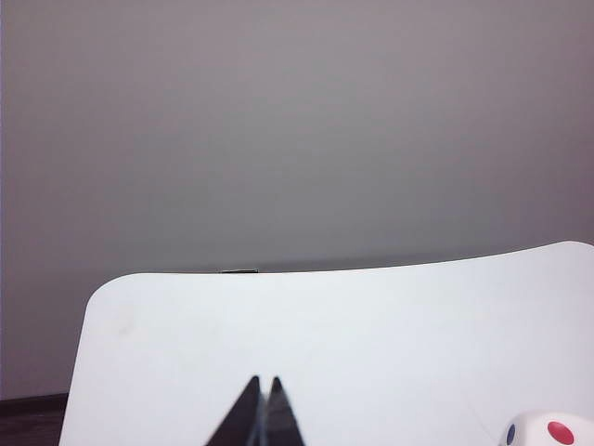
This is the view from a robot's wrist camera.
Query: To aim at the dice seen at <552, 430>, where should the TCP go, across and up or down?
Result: 0.17 m to the right and 0.17 m down
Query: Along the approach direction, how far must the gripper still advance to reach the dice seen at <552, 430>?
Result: 0.11 m
